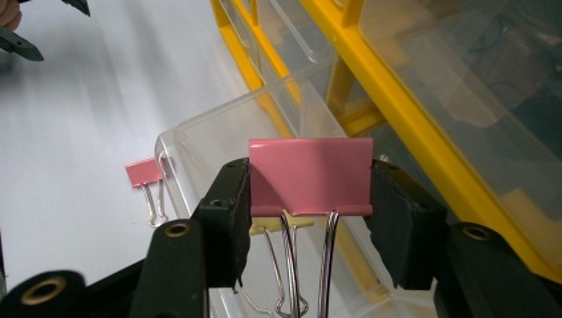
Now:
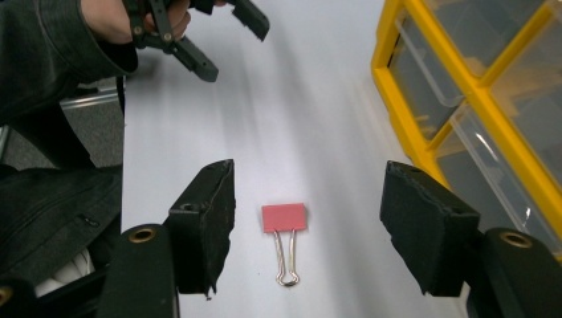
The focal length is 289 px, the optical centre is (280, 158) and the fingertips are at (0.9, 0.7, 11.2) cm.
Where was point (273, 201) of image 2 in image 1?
[139, 160]
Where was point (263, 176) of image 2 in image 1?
[131, 142]
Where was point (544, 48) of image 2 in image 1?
out of view
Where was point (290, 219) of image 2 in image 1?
[152, 171]
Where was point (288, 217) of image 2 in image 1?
[150, 171]
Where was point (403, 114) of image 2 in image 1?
[243, 62]
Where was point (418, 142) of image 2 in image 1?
[255, 83]
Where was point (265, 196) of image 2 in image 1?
[134, 158]
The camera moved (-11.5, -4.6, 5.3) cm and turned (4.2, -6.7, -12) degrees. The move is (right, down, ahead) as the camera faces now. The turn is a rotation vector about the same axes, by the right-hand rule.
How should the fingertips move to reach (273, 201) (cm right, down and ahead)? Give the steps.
In image 1: (139, 160)
Lens distortion: small
Without the rotation = (139, 160) rotated by (-4.2, 6.7, 12) degrees = (179, 156)
Parallax in x = 179 - 273 = -94 px
Pixels from centre = 179 - 280 = -101 px
Depth = (focal length · move right - pixels from centre · move ahead) / parallax = (289 · (-11.5) - (-101) · 5.3) / (-94) = (-3323.5 - (-535.3)) / (-94) = -2788.2 / (-94) = 29.7 cm
Right of the camera = (x - centre x) · depth / focal length = (273 - 280) · 29.7 / 289 = -0.7 cm
Down from the camera = (y - centre y) · depth / focal length = (201 - 158) · 29.7 / 289 = 4.4 cm
Offset = (right, down, depth) - fingertips = (-0.7, 4.4, 29.7) - (0.9, 0.7, 11.2) = (-1.6, 3.7, 18.5) cm
Is that point where the fingertips would close? no
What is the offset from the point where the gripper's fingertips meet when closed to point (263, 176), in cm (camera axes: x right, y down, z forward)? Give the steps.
In image 1: (131, 142)
Lens distortion: small
Without the rotation = (131, 142) rotated by (-4.2, 6.7, 12) degrees = (176, 138)
Parallax in x = 176 - 263 = -87 px
Pixels from centre = 176 - 280 = -104 px
Depth = (focal length · move right - pixels from centre · move ahead) / parallax = (289 · (-11.5) - (-104) · 5.3) / (-87) = (-3323.5 - (-551.2)) / (-87) = -2772.3 / (-87) = 31.9 cm
Right of the camera = (x - centre x) · depth / focal length = (263 - 280) · 31.9 / 289 = -1.9 cm
Down from the camera = (y - centre y) · depth / focal length = (176 - 158) · 31.9 / 289 = 2.0 cm
Offset = (right, down, depth) - fingertips = (-1.9, 2.0, 31.9) - (0.9, 0.7, 11.2) = (-2.8, 1.3, 20.7) cm
Is that point where the fingertips would close? no
